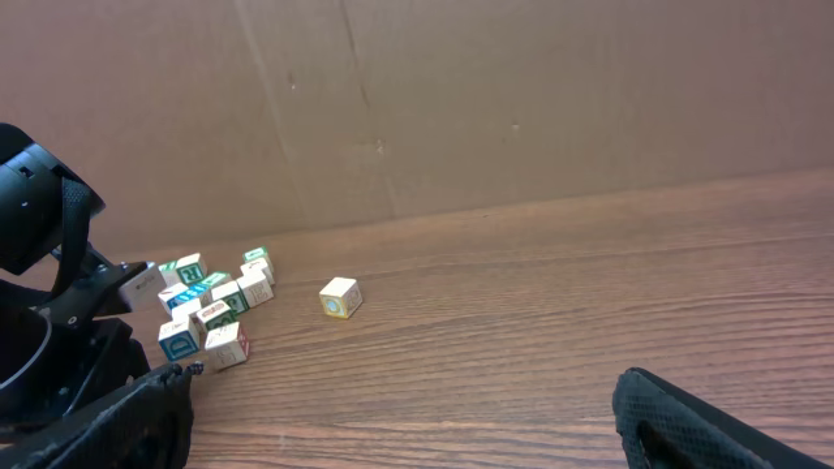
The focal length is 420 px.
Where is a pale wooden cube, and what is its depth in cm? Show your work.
Location: (340, 295)
Endpoints: (326, 312), (356, 282)
Size in the image = √((356 − 326)² + (312 − 282)²) = 42 px
Actual size ≈ 4.6 cm
Depth = focal length × actual size / size in the image = 420 × 4.6 / 42 = 46.0 cm
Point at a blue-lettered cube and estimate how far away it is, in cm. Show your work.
Location: (177, 331)
Endpoints: (173, 320), (185, 356)
Size in the image = √((185 − 173)² + (356 − 320)²) = 38 px
Actual size ≈ 4.0 cm
Depth = focal length × actual size / size in the image = 420 × 4.0 / 38 = 44.2 cm
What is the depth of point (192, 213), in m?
0.72
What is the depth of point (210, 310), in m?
0.46
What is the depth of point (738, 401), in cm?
27.0
